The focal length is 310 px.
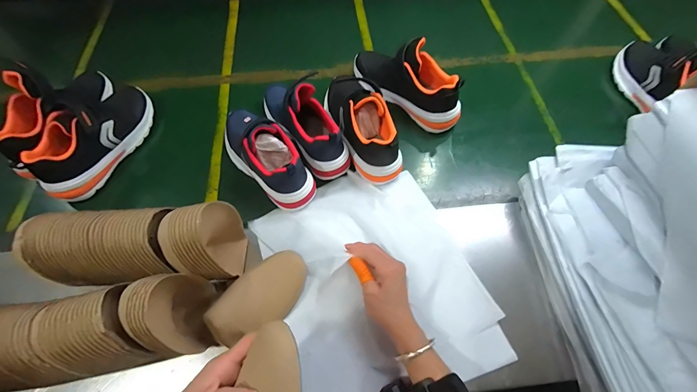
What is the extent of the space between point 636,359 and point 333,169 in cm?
47.7

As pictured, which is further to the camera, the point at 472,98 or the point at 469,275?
the point at 472,98

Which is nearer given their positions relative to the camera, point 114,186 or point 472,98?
point 114,186

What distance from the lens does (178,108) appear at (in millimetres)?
667

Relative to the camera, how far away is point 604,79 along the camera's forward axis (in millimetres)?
700

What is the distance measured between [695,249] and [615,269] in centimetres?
7.9

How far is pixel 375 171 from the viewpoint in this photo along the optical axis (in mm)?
557

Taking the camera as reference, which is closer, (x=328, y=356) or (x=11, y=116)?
(x=328, y=356)

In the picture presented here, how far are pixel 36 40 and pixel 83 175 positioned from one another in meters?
0.600

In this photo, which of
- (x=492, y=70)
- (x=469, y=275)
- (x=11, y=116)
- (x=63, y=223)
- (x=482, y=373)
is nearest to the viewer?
(x=63, y=223)

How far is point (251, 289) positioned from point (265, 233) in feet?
0.379

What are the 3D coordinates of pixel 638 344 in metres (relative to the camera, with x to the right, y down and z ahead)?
(0.335, 0.172, 0.353)

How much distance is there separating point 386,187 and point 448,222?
0.126 meters

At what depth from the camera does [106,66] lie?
735 mm

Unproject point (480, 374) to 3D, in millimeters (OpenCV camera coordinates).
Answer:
(176, 238, 408)

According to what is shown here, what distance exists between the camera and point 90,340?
302 millimetres

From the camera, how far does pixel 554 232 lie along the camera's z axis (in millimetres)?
446

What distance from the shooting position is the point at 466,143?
623 millimetres

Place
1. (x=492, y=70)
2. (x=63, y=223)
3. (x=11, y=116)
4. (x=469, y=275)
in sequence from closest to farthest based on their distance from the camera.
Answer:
(x=63, y=223)
(x=469, y=275)
(x=11, y=116)
(x=492, y=70)

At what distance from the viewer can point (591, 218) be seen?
44.7 cm

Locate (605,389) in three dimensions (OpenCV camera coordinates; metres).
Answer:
(0.309, 0.233, 0.367)

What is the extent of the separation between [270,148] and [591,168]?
0.506 meters

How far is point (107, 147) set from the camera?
0.560m
